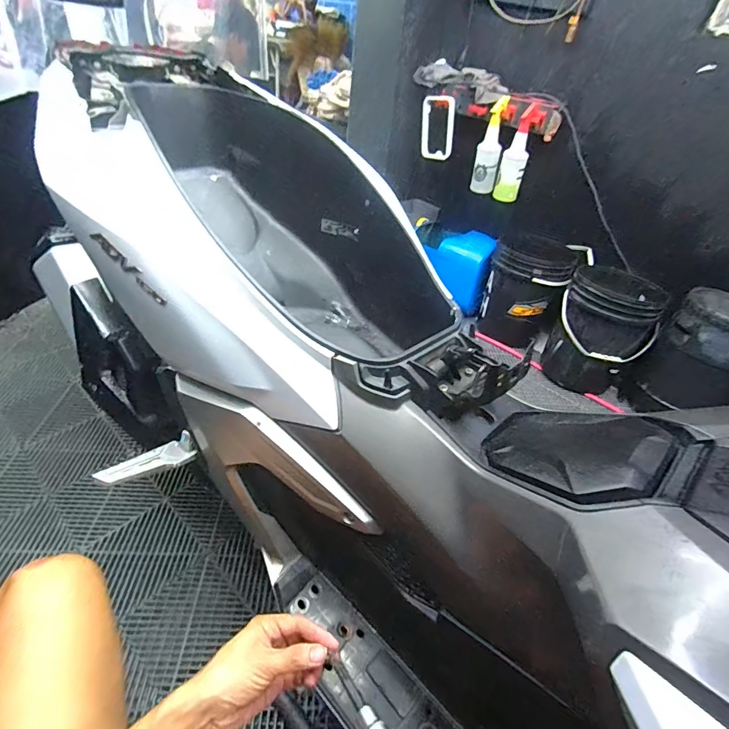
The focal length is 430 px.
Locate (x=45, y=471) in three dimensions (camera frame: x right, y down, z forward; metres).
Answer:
(-0.825, 0.276, 1.100)

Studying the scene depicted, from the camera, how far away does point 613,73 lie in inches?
56.18

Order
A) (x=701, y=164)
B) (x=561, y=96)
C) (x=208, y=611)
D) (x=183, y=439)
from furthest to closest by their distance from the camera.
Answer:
(x=561, y=96) > (x=701, y=164) > (x=208, y=611) > (x=183, y=439)

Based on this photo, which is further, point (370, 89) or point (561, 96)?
point (370, 89)

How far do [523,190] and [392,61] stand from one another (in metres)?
0.707

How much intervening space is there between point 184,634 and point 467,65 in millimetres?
1981

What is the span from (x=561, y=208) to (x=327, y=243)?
125.4 centimetres

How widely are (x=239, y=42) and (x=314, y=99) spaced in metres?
0.683

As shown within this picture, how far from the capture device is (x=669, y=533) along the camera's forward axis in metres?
0.308

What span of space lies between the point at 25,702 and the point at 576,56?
79.50 inches

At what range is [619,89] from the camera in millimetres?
1437

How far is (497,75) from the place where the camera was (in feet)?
5.199

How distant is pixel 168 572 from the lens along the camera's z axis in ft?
3.054

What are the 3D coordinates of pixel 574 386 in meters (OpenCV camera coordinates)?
(0.731, 0.076, 1.482)

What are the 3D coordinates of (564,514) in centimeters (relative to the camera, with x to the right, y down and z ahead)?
(16.3, 12.2, 34.8)

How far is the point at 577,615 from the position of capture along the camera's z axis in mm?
309

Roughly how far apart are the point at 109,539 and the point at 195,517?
187mm

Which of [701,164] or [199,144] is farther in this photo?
[701,164]

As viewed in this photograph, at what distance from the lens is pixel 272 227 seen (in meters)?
0.828

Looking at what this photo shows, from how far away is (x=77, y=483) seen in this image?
1077 mm

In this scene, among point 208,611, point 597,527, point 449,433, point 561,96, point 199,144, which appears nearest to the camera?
point 597,527

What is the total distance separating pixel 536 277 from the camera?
1514 mm

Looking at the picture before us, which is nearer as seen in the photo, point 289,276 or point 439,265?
point 289,276
